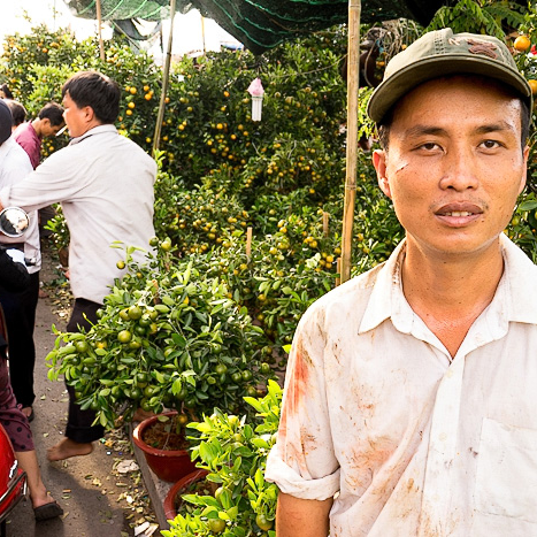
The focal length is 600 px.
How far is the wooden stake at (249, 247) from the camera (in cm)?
409.0
